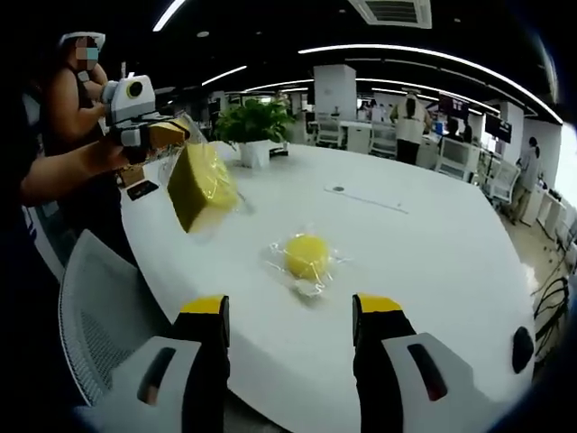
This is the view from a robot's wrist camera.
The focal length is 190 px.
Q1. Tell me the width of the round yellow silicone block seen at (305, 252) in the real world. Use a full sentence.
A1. From the image, the width of the round yellow silicone block seen at (305, 252) is estimated at 0.074 m.

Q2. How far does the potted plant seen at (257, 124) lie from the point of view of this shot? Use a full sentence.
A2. The estimated depth of the potted plant seen at (257, 124) from the camera is 0.744 m.

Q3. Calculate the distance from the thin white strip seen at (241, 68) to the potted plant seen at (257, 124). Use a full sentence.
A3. A straight line from the thin white strip seen at (241, 68) to the potted plant seen at (257, 124) would be 5.018 m long.

